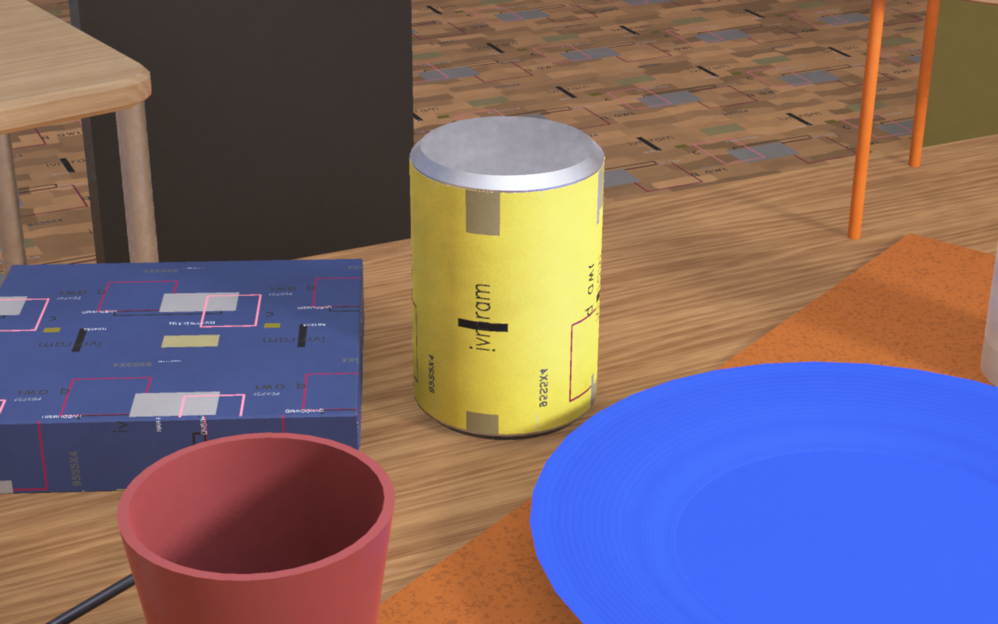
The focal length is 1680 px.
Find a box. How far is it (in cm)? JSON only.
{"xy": [171, 363], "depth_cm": 64.6}
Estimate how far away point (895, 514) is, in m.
0.596
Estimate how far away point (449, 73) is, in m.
3.110
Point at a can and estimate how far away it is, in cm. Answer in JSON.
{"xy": [506, 274], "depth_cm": 61.9}
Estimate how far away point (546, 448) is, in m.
0.649
